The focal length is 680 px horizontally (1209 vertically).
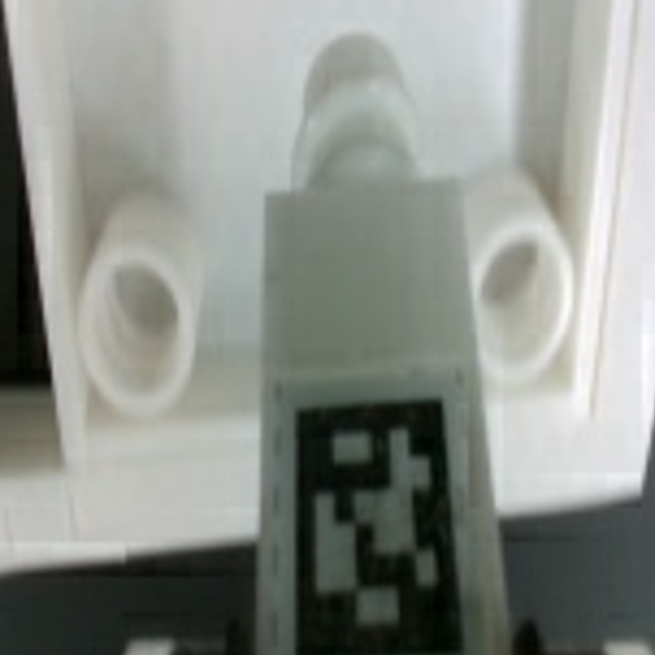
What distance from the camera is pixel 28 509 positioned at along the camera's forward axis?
217 millimetres

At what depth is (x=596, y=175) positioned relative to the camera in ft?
0.64

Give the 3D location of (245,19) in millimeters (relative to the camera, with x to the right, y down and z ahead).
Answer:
(-25, -52, 204)

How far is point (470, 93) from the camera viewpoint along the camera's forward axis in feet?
0.70

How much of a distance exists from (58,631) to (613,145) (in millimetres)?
220

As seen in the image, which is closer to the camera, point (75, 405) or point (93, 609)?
point (75, 405)

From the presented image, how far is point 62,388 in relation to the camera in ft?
0.69

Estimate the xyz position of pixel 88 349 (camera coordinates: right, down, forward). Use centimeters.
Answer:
(-7.1, 0.4, 20.6)

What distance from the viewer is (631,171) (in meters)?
0.20

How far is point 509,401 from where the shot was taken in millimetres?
217

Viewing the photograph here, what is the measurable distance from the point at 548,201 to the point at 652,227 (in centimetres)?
3.2

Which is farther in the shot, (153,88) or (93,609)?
(93,609)

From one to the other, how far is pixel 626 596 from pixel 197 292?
0.632ft

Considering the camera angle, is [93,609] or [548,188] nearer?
[548,188]

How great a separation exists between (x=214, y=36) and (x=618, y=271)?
12.7 cm

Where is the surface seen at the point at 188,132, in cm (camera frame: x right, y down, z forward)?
(-4.3, -3.4, 21.3)

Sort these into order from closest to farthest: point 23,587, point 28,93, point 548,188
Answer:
point 28,93
point 548,188
point 23,587

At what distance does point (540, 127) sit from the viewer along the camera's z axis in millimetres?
219

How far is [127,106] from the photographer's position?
210 mm

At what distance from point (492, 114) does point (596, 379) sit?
58 millimetres

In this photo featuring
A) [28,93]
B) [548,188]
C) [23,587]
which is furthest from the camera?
[23,587]

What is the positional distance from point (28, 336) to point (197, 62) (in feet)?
0.26

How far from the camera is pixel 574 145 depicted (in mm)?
209
